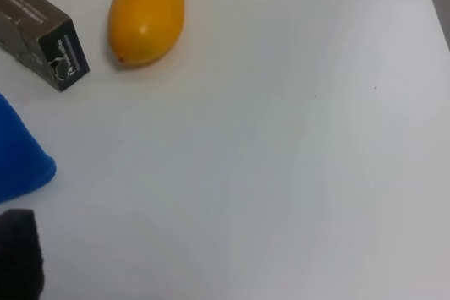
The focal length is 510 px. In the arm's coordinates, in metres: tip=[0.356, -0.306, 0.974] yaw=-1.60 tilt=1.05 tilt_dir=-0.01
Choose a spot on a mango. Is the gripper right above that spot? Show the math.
Mango: at (146, 12)
Going straight down, the gripper lands: below the image
Offset right in the image: about -0.094 m
Offset up in the image: about 0.290 m
Image right, in the arm's axes = (cos(yaw), sin(yaw)) = (cos(-1.60), sin(-1.60)) = (-0.029, -1.000)
Image up, in the arm's axes = (-sin(yaw), cos(yaw)) = (1.000, -0.029)
Move = offset right * image right + offset up * image up = -0.094 * (-0.029, -1.000) + 0.290 * (1.000, -0.029) = (0.293, 0.086) m
Target = tip + move = (0.356, -0.306) + (0.293, 0.086) = (0.649, -0.220) m
Distance to move = sqrt(0.293^2 + 0.086^2) = 0.305 m
Lined up (within 0.02 m)? 0.305 >= 0.02, so no
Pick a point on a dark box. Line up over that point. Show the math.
Dark box: at (27, 29)
Going straight down, the gripper lands: below the image
Offset right in the image: about -0.181 m
Offset up in the image: about 0.255 m
Image right, in the arm's axes = (cos(yaw), sin(yaw)) = (cos(-1.60), sin(-1.60)) = (-0.029, -1.000)
Image up, in the arm's axes = (-sin(yaw), cos(yaw)) = (1.000, -0.029)
Move = offset right * image right + offset up * image up = -0.181 * (-0.029, -1.000) + 0.255 * (1.000, -0.029) = (0.260, 0.174) m
Target = tip + move = (0.356, -0.306) + (0.260, 0.174) = (0.616, -0.132) m
Distance to move = sqrt(0.260^2 + 0.174^2) = 0.313 m
Lined up before the move (within 0.02 m)? 0.313 >= 0.02, so no
